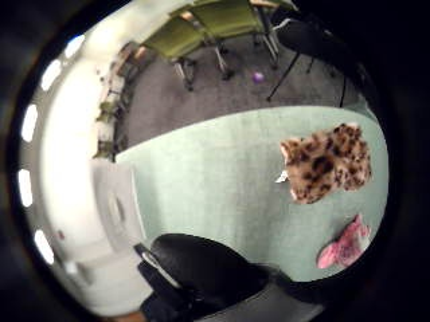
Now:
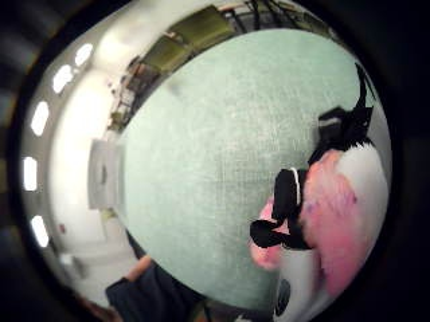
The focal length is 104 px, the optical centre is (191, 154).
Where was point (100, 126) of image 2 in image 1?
[89, 119]
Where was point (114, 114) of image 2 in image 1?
[103, 104]
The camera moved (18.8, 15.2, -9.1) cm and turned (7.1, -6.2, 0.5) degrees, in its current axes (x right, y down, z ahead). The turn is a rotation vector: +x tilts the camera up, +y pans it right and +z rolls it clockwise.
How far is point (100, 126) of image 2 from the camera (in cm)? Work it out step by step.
In image 1: (89, 119)
Lens distortion: too large to triangulate
Estimated depth: about 254.1 cm
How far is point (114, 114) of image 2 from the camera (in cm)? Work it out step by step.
In image 1: (103, 104)
Lens distortion: too large to triangulate
Estimated depth: about 240.8 cm
